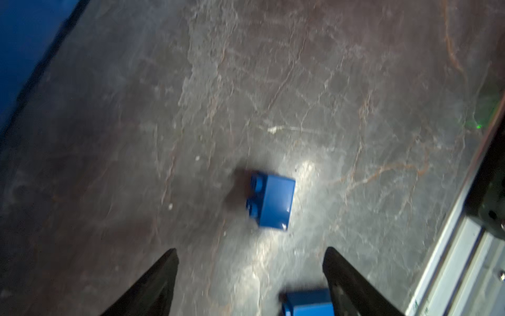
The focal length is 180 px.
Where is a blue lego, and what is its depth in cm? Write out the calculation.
Location: (269, 203)
Edges: (264, 226), (274, 175)
Apparent span = sqrt((274 - 264)**2 + (226 - 175)**2) = 52 px
Physical span ~ 3.1 cm
Distance from the camera = focal length * physical span / apparent span = 180 * 3.1 / 52 = 10.7 cm
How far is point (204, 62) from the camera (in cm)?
13.4
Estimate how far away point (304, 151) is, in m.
0.148
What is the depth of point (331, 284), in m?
0.086
